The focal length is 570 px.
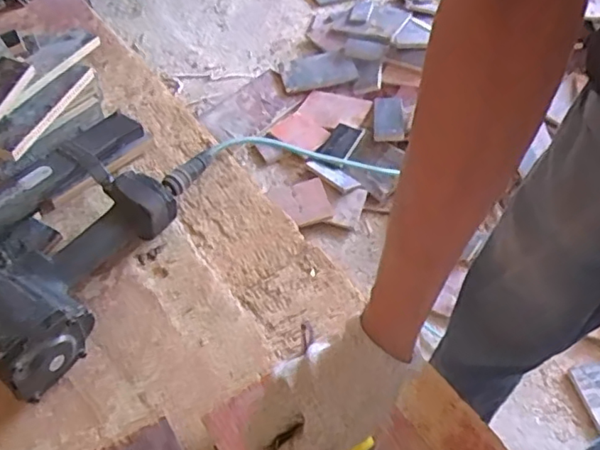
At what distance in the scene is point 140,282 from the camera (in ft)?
2.015

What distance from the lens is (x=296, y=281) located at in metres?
0.625

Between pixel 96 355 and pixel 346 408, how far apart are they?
28.8cm

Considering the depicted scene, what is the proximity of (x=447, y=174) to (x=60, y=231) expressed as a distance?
46.5 centimetres

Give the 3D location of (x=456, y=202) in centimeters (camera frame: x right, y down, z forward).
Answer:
(10.1, -1.5, 37.6)

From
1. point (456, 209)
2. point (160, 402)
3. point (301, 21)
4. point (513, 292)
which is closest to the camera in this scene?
point (456, 209)

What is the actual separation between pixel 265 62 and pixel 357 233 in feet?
2.665

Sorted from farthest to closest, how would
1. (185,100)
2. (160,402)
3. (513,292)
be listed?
(185,100), (513,292), (160,402)

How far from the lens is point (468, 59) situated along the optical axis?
13.31 inches

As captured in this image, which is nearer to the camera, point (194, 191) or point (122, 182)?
point (122, 182)

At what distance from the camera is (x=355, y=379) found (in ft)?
1.258

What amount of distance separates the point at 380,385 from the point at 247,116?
1.441 m

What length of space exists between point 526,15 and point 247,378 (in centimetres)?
39.4

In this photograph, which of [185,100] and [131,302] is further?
[185,100]

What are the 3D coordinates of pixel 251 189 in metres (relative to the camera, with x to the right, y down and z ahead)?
(-0.062, -0.045, 0.716)

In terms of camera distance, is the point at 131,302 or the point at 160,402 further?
the point at 131,302

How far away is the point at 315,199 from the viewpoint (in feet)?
4.940

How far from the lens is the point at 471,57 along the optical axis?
337 mm

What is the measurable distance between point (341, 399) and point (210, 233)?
330mm

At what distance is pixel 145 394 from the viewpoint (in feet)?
1.761

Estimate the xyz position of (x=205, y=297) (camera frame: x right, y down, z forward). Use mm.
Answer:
(-102, 78, 609)

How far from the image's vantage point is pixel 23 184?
24.53 inches

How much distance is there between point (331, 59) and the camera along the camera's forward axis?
1923 mm
